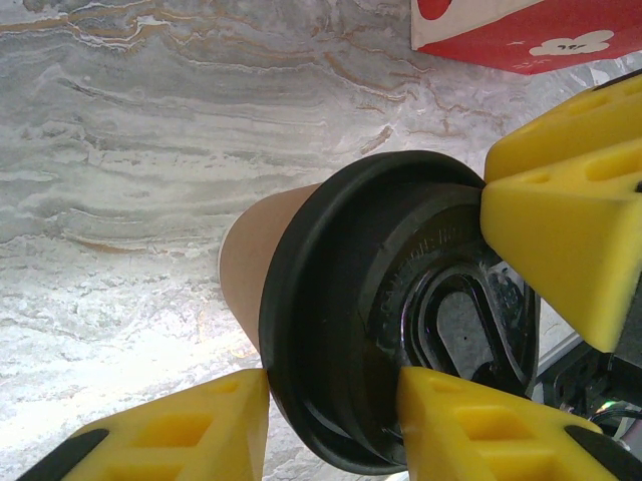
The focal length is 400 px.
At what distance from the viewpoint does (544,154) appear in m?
0.108

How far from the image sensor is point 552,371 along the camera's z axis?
0.325 m

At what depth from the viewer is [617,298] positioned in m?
0.071

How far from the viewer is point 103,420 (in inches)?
2.65

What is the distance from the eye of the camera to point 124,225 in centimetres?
15.1

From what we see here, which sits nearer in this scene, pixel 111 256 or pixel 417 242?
pixel 417 242

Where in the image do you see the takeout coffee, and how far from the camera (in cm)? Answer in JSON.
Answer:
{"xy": [371, 301], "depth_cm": 8.3}

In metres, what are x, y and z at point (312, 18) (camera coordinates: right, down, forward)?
(-0.006, -0.103, 0.181)

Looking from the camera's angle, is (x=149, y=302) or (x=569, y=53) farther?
(x=569, y=53)

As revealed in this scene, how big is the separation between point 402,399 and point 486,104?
21.8cm

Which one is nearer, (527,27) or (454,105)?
(527,27)

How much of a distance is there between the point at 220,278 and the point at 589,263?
5.43 inches

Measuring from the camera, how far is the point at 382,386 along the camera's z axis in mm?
88

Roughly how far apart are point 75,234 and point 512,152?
0.150 metres

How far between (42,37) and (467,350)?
0.167 metres

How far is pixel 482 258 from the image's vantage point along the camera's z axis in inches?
3.93

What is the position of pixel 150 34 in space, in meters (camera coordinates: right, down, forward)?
(-0.066, -0.078, 0.148)

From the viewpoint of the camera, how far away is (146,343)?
160 mm
